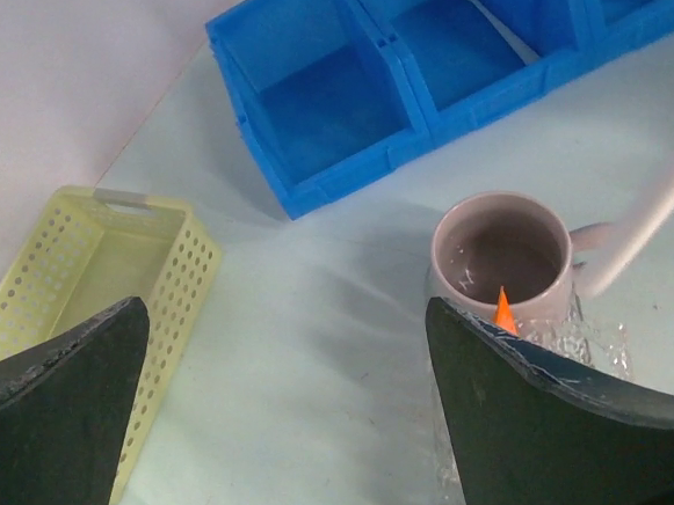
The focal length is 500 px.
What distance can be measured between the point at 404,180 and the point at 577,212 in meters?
0.157

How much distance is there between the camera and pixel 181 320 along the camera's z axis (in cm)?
48.0

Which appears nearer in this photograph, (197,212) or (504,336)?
(504,336)

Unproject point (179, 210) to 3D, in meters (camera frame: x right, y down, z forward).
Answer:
(-0.155, -0.041, 0.474)

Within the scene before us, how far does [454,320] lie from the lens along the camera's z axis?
0.414ft

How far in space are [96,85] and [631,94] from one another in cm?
60.7

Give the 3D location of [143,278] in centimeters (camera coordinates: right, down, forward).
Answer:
(-22.3, 3.0, 55.4)

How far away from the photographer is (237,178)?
0.583 metres

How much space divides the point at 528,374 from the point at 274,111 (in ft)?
1.855

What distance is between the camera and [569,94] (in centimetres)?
49.5

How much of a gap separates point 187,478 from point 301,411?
0.397ft

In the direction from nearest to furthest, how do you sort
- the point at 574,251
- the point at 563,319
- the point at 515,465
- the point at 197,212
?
1. the point at 515,465
2. the point at 574,251
3. the point at 563,319
4. the point at 197,212

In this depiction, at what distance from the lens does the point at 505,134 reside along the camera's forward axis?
49.7cm

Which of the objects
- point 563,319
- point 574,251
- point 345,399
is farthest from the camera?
point 345,399

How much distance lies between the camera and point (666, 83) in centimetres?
47.0

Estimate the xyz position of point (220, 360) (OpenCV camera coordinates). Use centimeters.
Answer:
(-11.4, 10.6, 48.0)

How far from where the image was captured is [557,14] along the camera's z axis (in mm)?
450

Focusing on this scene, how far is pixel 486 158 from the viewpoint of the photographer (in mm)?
492

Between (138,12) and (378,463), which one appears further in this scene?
(138,12)

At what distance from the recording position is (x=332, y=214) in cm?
51.8

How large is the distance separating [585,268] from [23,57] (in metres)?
0.617

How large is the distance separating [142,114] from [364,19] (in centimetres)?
38.4

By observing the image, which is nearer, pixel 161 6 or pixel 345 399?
pixel 345 399
